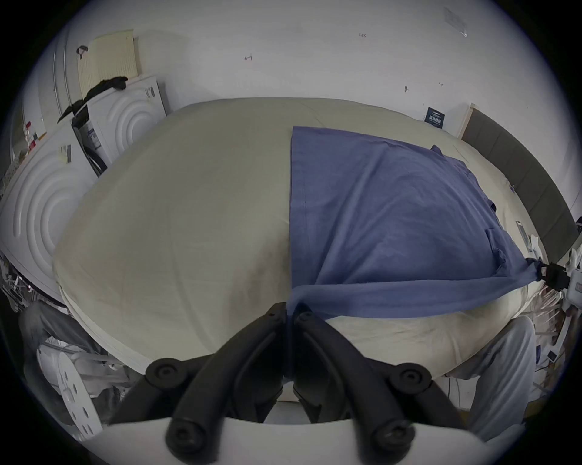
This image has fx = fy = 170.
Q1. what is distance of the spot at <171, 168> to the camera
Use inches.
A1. 12.3

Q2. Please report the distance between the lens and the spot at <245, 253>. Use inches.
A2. 7.7

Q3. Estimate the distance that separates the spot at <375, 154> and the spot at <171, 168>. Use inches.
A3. 18.4

